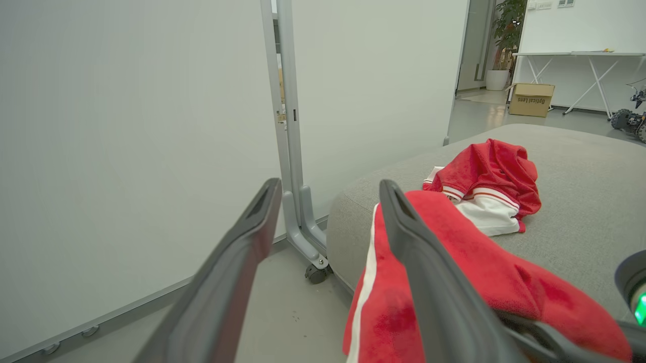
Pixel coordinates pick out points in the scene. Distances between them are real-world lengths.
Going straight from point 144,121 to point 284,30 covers 41.6 centimetres.
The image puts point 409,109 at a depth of 108.1 centimetres.
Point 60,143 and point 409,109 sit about 110.7 centimetres from each other.
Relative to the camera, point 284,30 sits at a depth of 66.1 centimetres.
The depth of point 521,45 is 322.2 centimetres.
